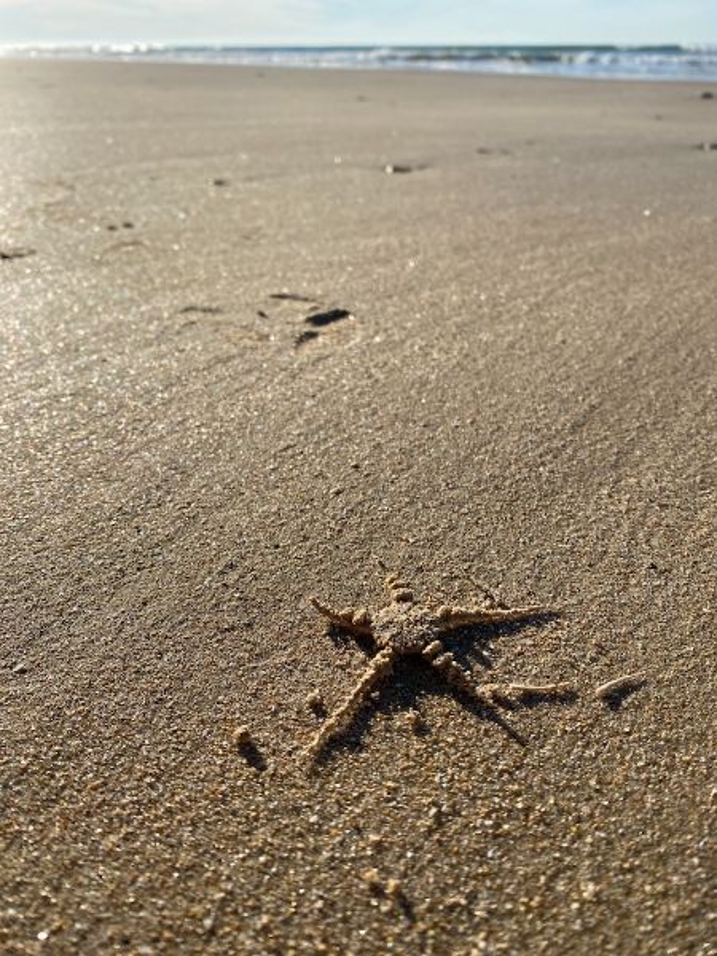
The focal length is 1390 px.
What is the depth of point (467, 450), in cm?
57.8
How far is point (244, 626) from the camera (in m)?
0.471
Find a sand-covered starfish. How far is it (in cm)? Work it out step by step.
Location: (426, 644)
Opposite edges: (324, 615), (569, 685)
Apparent span = sqrt((569 - 324)^2 + (685 - 615)^2) = 255 px
Physical span ≈ 8.5 cm
Distance = focal length * physical span / apparent span = 1390 * 8.5 / 255 = 46.3 cm
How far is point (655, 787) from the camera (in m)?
0.416
